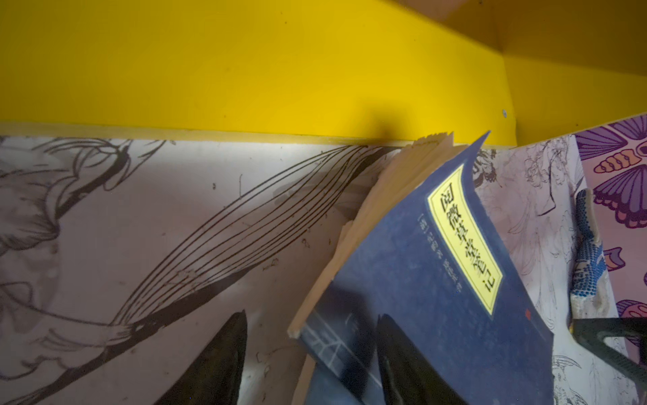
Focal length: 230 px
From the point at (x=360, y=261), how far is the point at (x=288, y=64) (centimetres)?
around 10.9 centimetres
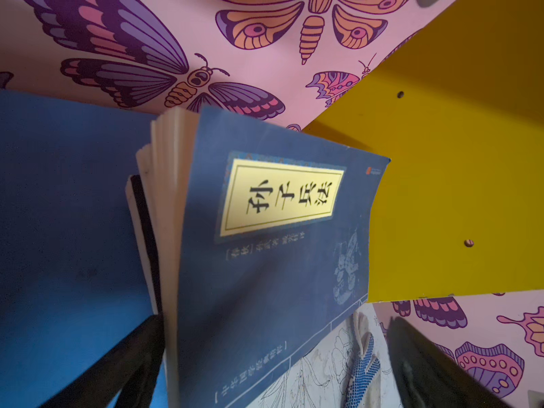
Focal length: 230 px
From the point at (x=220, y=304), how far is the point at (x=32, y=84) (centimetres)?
around 34.8 centimetres
